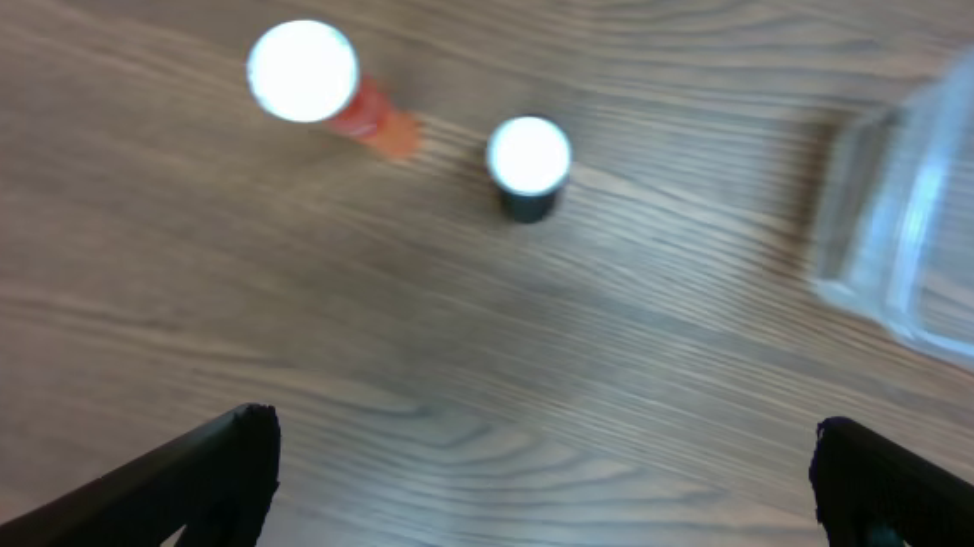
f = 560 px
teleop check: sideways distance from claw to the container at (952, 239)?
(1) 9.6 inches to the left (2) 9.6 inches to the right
(2) 9.6 inches to the right
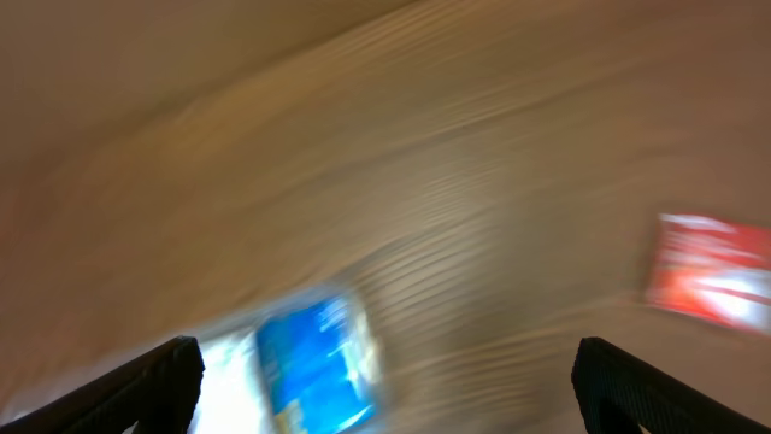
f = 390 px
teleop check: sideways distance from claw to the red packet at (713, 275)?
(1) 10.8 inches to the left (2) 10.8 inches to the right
(2) 10.8 inches to the right
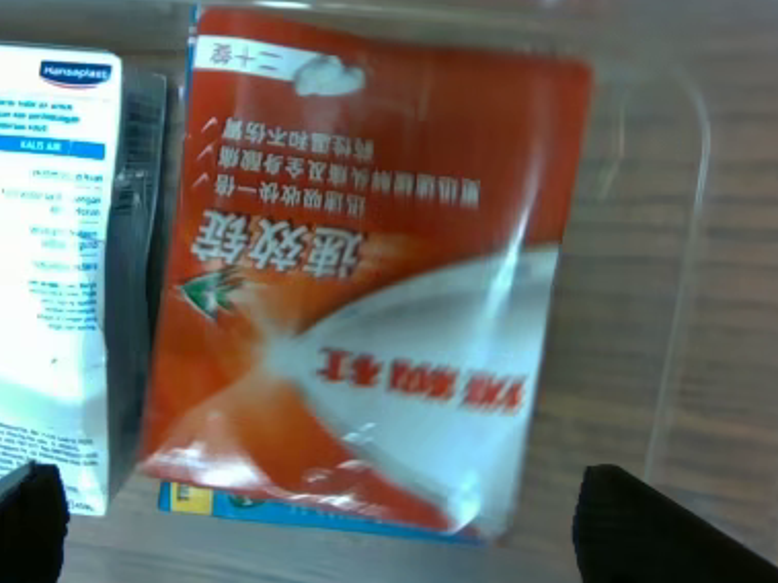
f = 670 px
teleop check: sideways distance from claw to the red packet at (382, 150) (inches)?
0.5 inches to the right
